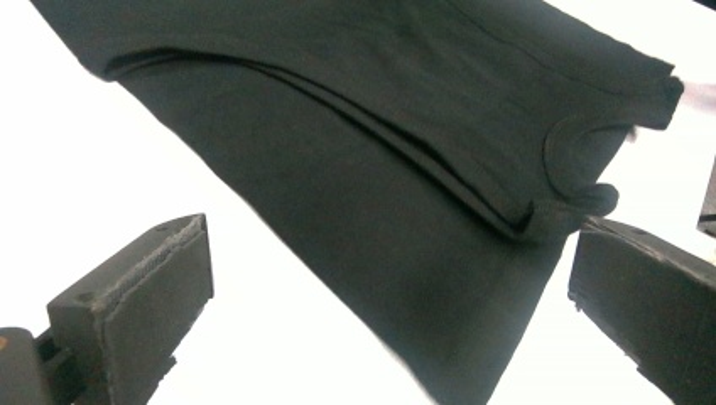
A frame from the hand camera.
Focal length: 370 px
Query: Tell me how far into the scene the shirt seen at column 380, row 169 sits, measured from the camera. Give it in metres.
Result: Somewhere near 0.192 metres.
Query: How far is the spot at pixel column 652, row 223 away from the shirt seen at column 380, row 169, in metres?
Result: Around 0.163 metres, point to point.
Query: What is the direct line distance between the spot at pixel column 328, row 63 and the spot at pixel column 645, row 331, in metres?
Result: Approximately 0.213 metres.
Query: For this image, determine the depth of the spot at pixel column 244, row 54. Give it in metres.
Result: 0.220 metres, roughly.
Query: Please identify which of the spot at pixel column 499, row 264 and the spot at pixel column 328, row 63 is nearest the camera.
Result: Pretty sure it's the spot at pixel column 499, row 264.
